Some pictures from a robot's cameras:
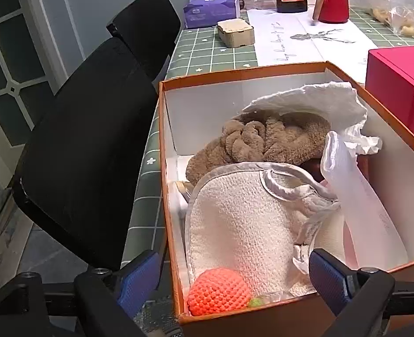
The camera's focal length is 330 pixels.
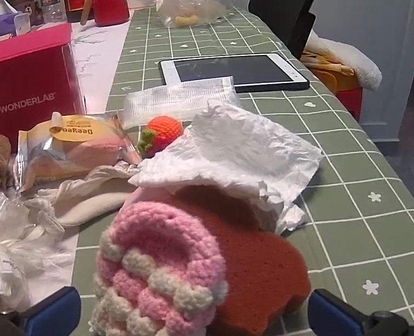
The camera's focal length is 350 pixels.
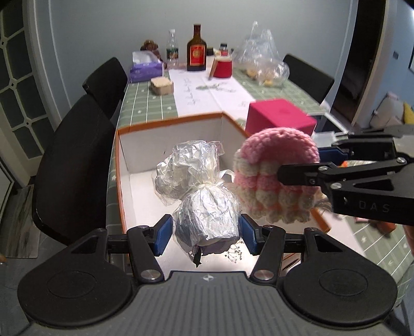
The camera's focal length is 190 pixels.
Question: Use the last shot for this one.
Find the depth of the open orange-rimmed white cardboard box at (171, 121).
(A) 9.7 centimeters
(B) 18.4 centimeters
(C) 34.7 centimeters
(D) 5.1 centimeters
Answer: C

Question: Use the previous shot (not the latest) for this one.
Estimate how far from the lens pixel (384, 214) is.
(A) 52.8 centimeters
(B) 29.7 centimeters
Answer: B

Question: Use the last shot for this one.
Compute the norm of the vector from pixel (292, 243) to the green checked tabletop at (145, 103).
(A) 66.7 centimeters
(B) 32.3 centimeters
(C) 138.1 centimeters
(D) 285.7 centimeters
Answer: A

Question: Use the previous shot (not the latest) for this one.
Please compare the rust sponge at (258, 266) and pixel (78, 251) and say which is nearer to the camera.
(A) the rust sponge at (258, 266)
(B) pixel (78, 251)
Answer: A

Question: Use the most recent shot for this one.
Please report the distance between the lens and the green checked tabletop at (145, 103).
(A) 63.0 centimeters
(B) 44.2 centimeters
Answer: A

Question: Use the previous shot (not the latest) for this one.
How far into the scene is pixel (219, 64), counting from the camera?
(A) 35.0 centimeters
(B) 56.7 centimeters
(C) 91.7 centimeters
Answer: B

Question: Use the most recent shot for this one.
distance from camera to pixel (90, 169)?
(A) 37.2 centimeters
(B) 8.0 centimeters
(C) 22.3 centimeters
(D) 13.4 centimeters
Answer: A

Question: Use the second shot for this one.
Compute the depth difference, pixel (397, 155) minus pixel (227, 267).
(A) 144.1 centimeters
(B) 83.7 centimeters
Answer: A

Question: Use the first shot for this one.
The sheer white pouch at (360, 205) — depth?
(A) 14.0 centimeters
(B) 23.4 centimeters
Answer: B

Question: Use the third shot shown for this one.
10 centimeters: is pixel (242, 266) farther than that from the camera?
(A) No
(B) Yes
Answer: B

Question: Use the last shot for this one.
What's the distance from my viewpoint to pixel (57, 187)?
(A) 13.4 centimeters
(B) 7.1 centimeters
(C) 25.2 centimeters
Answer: C

